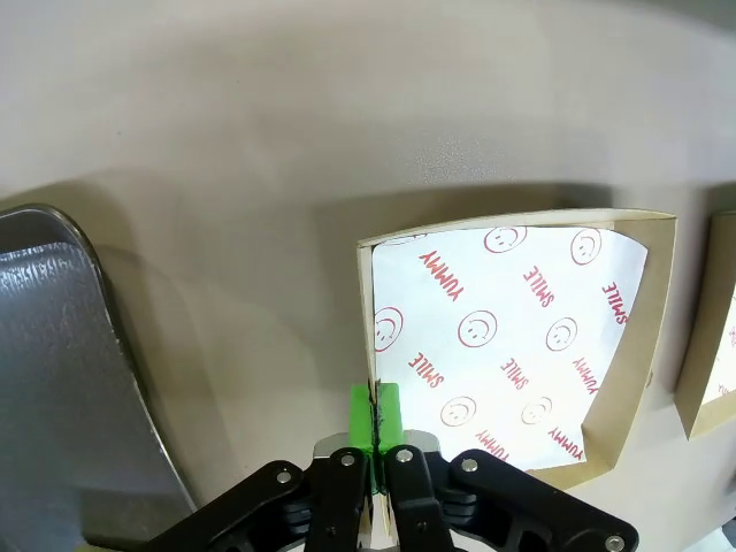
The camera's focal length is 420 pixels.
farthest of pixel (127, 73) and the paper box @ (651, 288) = paper box @ (651, 288)
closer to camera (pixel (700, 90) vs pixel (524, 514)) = pixel (524, 514)
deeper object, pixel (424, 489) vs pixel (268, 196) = pixel (268, 196)
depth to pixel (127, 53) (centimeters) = 12.1
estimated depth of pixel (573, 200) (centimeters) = 15.6
